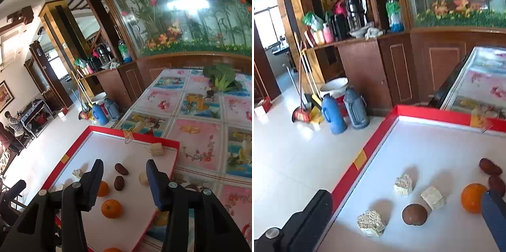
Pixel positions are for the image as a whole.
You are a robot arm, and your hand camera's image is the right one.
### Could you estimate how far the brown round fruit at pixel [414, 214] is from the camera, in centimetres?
19.0 cm

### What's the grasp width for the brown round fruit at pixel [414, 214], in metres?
0.027 m

